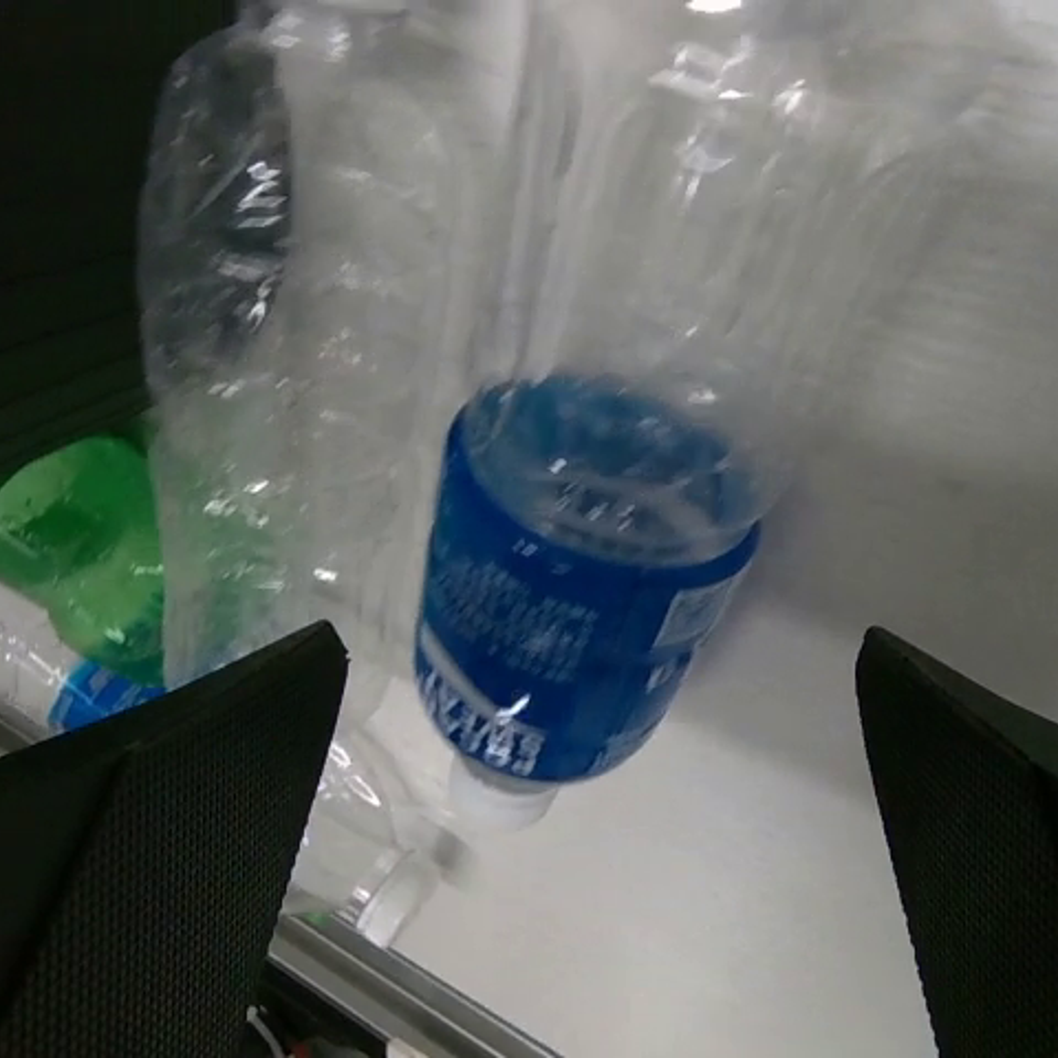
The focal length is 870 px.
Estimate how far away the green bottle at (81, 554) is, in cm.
27.1
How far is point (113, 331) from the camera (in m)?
0.199
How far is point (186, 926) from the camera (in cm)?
9.8
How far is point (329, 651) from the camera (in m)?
0.143
